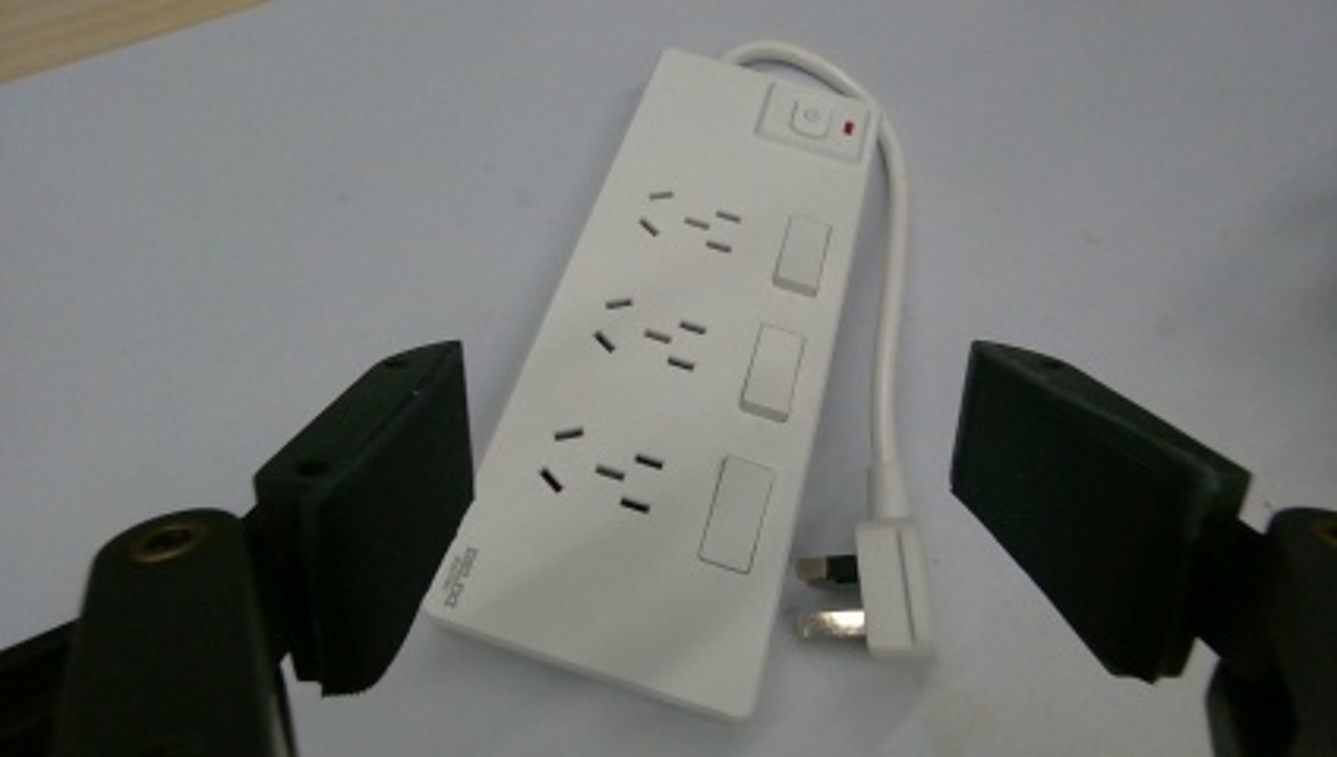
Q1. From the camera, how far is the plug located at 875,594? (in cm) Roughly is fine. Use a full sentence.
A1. Measured from the camera, the plug located at 875,594 is 17 cm away.

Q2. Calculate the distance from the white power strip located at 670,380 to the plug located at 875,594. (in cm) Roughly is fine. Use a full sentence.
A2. The vector from the white power strip located at 670,380 to the plug located at 875,594 has a length of 8 cm.

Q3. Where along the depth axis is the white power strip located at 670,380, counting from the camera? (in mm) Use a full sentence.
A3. In this image, the depth of the white power strip located at 670,380 is roughly 195 mm.

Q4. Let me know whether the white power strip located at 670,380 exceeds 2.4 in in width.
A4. yes

